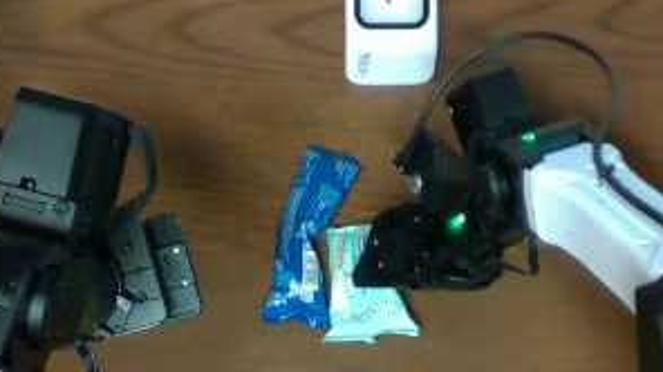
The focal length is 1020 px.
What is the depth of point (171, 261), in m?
0.631
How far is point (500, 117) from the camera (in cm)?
77.6
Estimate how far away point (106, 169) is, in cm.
51.6
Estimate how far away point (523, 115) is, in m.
0.777
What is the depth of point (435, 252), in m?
0.851
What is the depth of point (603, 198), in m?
0.630
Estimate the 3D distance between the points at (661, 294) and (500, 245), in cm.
31.0
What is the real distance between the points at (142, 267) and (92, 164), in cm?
11.3
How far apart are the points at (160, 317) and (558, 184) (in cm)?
26.9
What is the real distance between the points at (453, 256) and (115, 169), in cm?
38.7
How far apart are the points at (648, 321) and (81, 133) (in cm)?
30.2
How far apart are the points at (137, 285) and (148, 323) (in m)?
0.024
